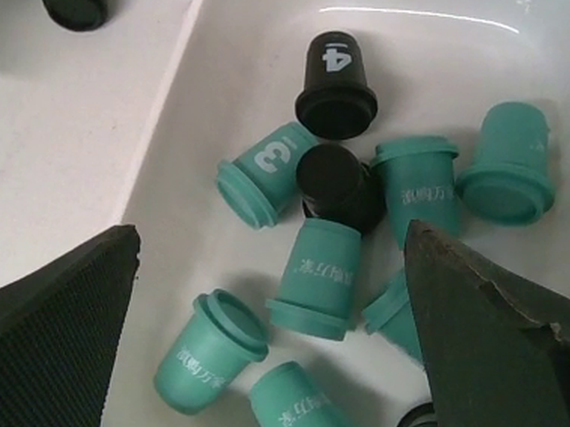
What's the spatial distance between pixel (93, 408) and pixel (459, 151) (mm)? 173
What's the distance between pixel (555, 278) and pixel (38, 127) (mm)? 269
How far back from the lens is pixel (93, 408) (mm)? 121
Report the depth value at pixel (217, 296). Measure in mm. 242
